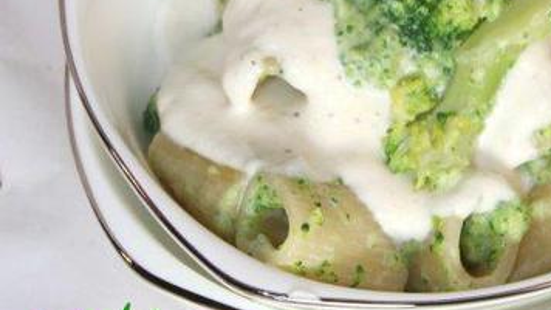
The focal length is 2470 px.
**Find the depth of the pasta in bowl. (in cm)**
54.3 centimeters

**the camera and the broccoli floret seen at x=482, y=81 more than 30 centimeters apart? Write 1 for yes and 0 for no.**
1

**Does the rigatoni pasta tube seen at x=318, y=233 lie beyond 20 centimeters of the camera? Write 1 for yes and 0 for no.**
1

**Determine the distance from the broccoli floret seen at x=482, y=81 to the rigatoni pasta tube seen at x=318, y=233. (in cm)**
5.0 centimeters

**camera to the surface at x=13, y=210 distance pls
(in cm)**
60.3 centimeters

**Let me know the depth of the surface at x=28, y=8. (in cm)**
64.5 centimeters

